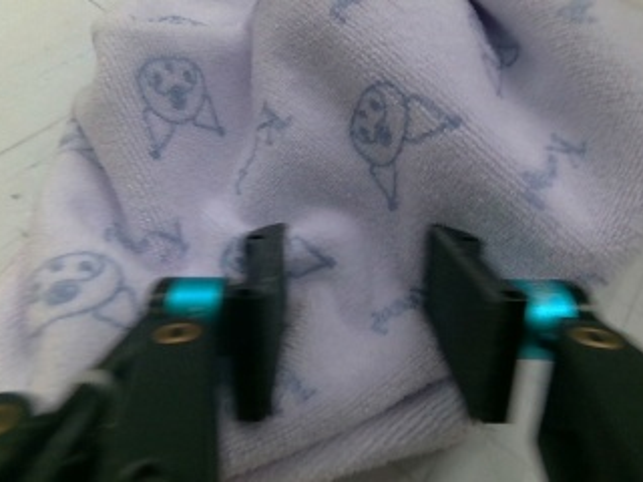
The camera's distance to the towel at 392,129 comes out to 8.8cm.
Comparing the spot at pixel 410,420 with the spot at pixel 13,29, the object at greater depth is the spot at pixel 13,29.
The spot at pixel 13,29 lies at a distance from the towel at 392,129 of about 16.9cm.
